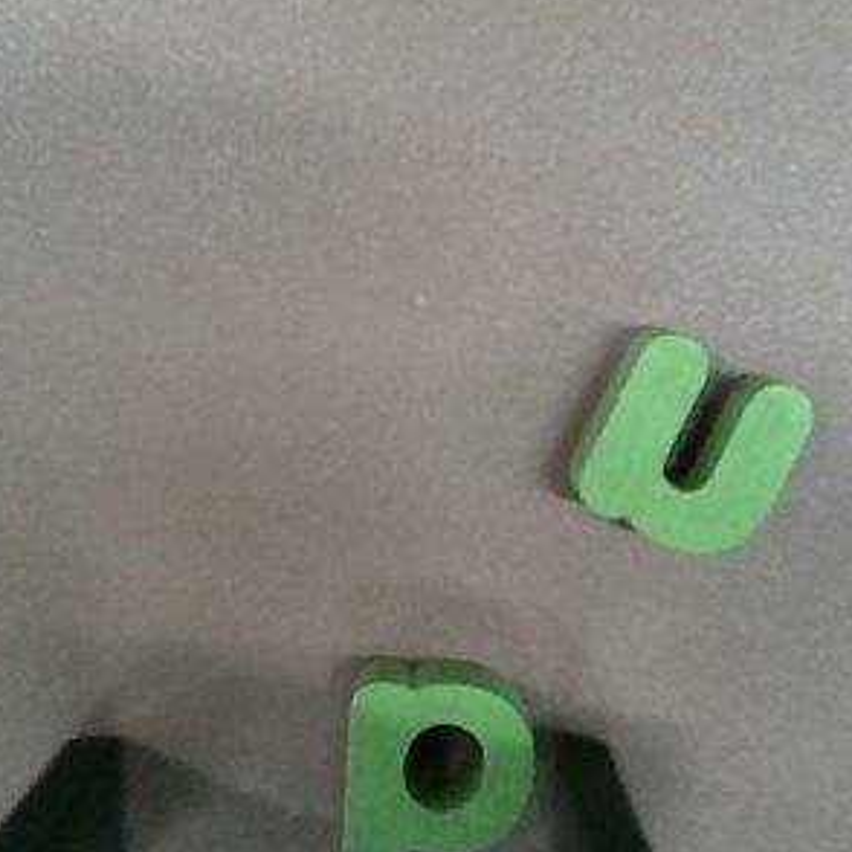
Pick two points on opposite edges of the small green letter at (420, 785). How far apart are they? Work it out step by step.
Actual size ≈ 2.4 cm
Endpoints: (346, 785), (531, 785)
Size in pixels = 531 − 346 = 185 px
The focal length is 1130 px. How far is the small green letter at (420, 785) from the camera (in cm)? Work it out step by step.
Distance from the camera = focal length × actual size / size in pixels = 1130 × 2.4 / 185 = 14.7 cm
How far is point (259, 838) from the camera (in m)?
0.154
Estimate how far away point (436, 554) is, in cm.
14.7
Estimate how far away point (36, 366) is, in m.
0.143
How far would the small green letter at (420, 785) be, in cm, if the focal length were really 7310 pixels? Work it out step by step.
Distance from the camera = focal length × actual size / size in pixels = 7310 × 2.4 / 185 = 94.8 cm
